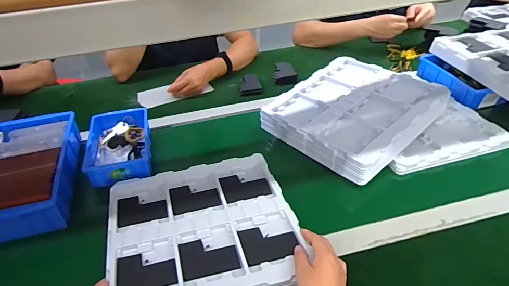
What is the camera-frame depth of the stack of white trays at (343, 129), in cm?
74.8
